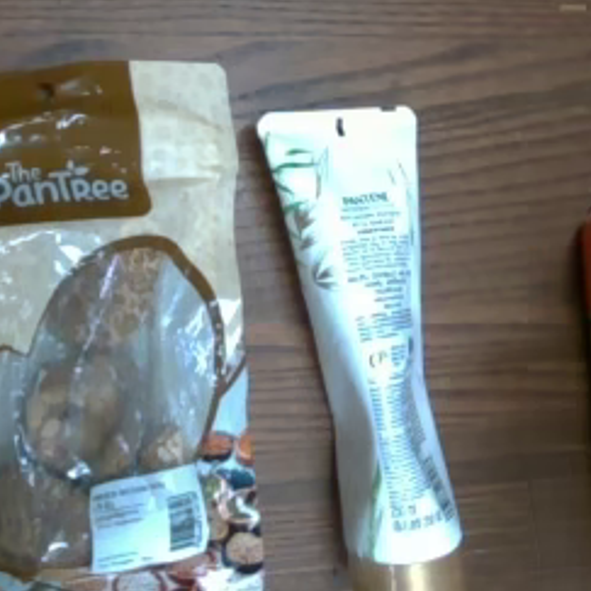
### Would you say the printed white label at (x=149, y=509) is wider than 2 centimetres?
yes

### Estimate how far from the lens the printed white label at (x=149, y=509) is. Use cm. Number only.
31.5

